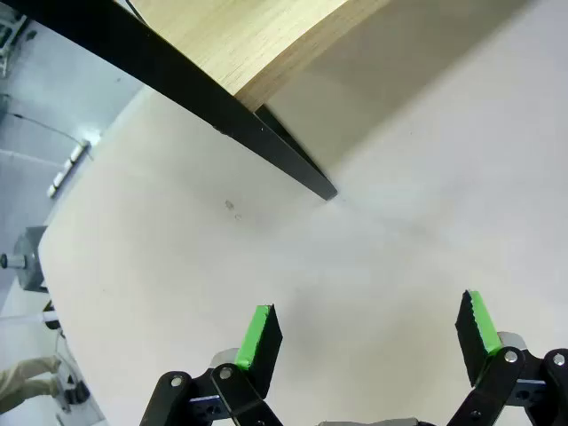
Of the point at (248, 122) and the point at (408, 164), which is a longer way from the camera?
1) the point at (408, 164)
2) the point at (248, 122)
1
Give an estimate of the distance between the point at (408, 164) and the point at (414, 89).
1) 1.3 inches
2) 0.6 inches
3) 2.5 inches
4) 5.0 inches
3
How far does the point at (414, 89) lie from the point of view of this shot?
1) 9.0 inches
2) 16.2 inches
1
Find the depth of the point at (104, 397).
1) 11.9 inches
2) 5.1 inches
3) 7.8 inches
1
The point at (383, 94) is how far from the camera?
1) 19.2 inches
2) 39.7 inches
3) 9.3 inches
3
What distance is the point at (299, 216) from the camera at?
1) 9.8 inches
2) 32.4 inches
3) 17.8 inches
1
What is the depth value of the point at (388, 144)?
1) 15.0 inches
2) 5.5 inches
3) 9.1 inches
3
